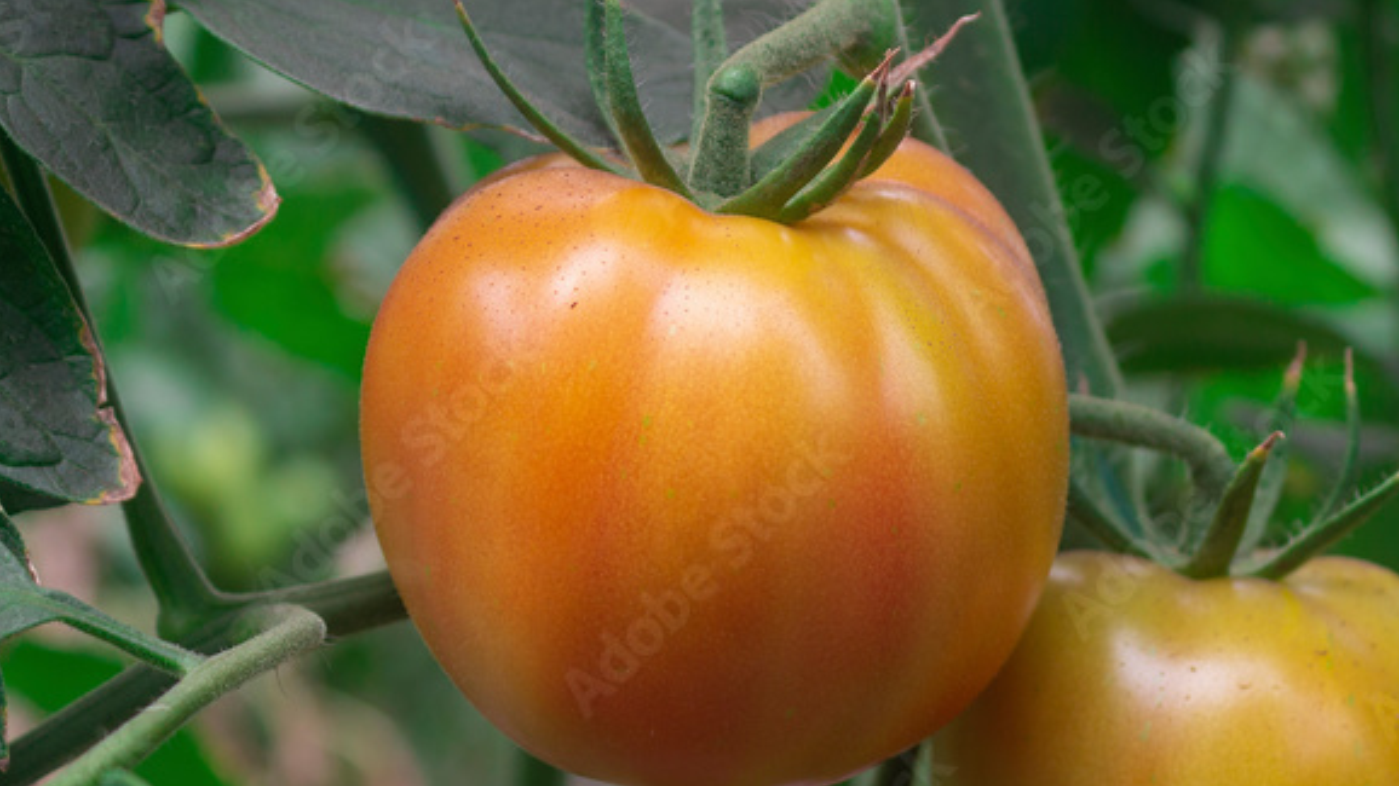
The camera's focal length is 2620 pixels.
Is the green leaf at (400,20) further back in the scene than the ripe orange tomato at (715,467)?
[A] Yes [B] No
[A] Yes
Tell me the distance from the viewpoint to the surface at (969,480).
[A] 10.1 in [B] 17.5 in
[A] 10.1 in
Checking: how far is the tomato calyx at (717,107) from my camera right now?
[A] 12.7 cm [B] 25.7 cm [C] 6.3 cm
[B] 25.7 cm
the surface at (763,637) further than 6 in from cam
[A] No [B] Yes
[B] Yes
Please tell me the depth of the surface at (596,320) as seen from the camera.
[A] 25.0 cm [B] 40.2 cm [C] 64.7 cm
[A] 25.0 cm
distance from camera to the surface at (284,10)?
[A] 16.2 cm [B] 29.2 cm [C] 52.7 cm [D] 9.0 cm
[B] 29.2 cm
